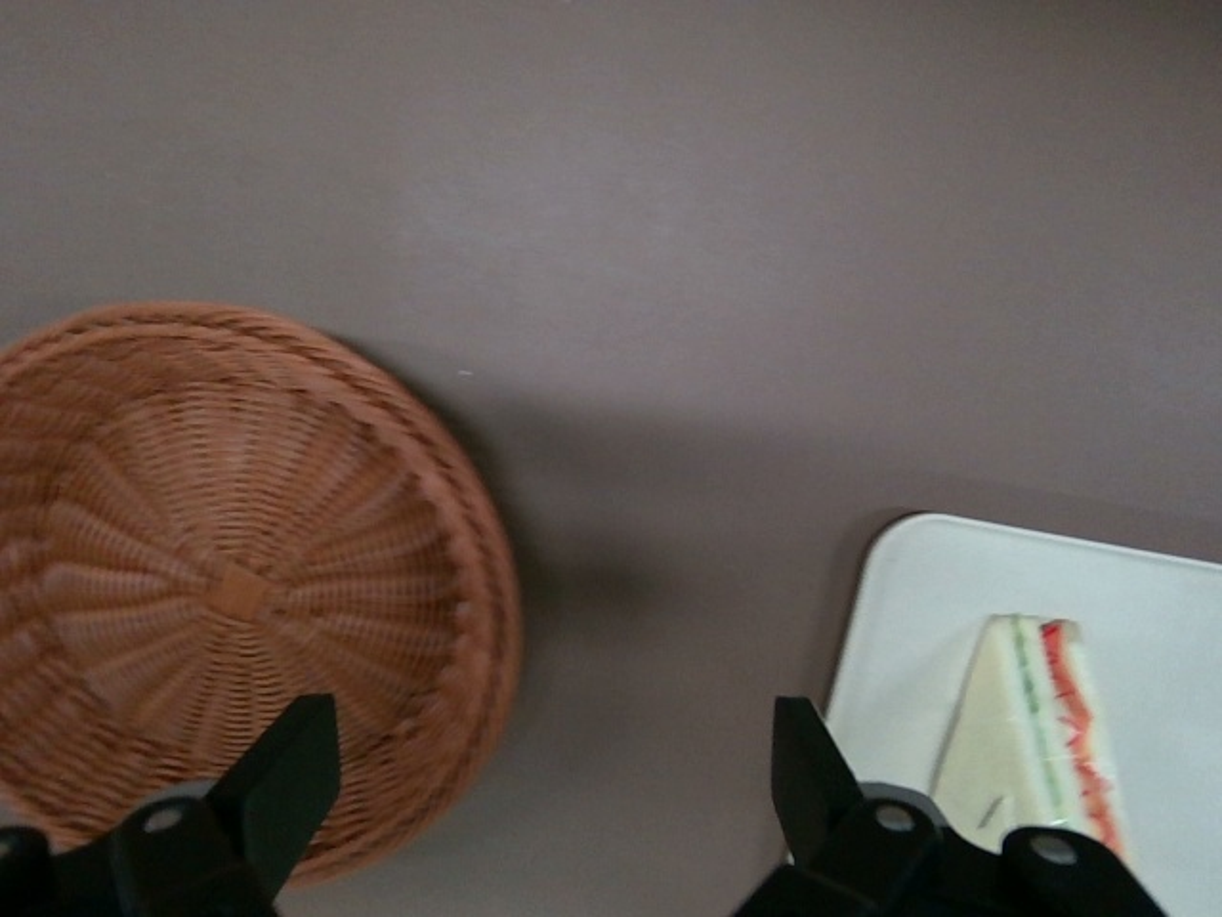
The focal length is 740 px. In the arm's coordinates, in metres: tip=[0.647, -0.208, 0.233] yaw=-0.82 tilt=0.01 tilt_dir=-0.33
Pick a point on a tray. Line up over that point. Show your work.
Tray: at (1165, 621)
Going straight down, the gripper lands at: (586, 497)
Error right in the image ≈ 0.320 m
Error up in the image ≈ -0.075 m
Image right, in the arm's axes = (cos(yaw), sin(yaw)) = (cos(-0.82), sin(-0.82)) = (0.682, -0.731)
Image up, in the arm's axes = (-sin(yaw), cos(yaw)) = (0.731, 0.682)
Move = error right * image right + error up * image up = 0.320 * (0.682, -0.731) + (-0.075) * (0.731, 0.682) = (0.163, -0.285) m
New position = tip + move = (0.647, -0.208) + (0.163, -0.285) = (0.810, -0.493) m
Distance to move = sqrt(0.163^2 + (-0.285)^2) = 0.328 m
Lined up already (within 0.02 m)? 0.328 >= 0.02, so no
